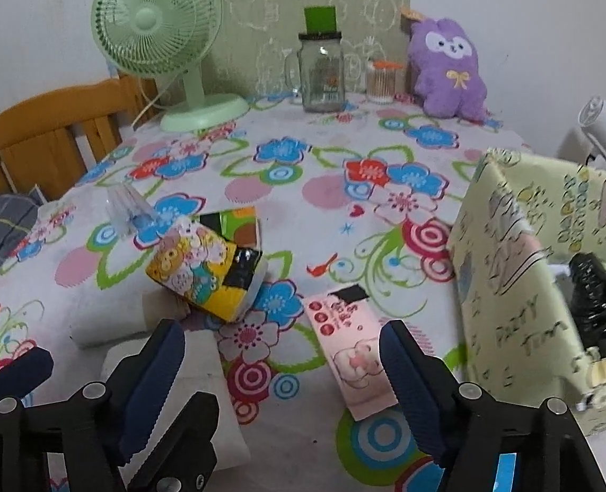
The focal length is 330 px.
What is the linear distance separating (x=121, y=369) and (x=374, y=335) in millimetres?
146

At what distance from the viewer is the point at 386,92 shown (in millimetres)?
544

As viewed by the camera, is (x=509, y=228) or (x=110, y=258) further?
(x=110, y=258)

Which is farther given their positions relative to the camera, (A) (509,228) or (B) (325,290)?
(B) (325,290)

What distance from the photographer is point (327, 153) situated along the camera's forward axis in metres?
0.394

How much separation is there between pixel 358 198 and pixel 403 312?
140 mm

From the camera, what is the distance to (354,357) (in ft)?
0.586

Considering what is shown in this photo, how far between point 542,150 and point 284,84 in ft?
2.144

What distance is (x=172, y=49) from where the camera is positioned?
0.389 metres

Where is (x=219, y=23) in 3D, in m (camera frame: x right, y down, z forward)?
(-0.116, -0.326, 0.386)

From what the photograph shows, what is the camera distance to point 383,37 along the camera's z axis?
0.538 metres

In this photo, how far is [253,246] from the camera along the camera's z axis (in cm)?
24.1

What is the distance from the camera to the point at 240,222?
0.258 metres

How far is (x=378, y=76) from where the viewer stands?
51.9 centimetres

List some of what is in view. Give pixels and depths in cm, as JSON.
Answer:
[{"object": "pink tissue pack", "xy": [351, 348], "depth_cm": 18.3}, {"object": "yellow-green fabric-covered box", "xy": [509, 300], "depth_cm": 12.4}]

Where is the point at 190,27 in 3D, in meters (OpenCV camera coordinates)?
(-0.157, -0.313, 0.371)

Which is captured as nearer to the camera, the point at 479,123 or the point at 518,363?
the point at 518,363

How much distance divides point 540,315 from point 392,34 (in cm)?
62.6
